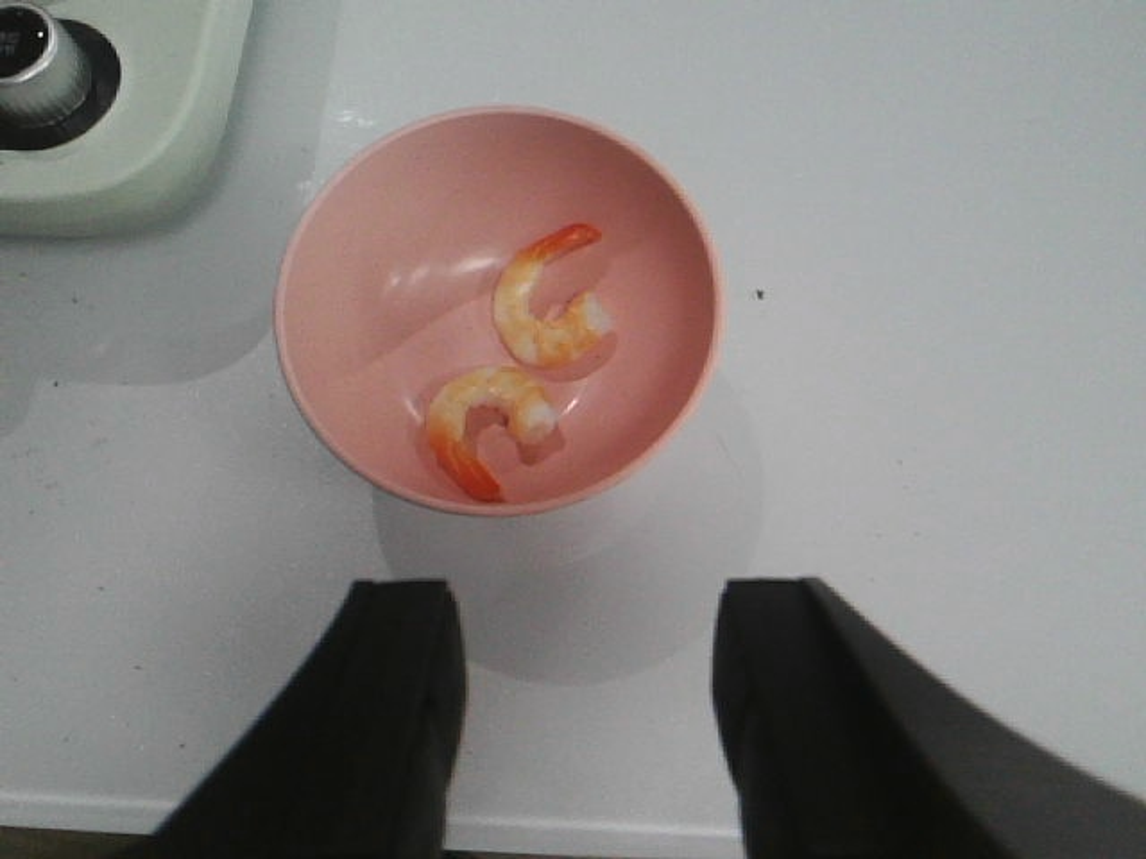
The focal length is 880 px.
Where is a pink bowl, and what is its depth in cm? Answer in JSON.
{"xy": [403, 242], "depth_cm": 30.5}
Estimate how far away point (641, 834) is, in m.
0.275
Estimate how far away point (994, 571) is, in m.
0.300
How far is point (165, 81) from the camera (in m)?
0.290
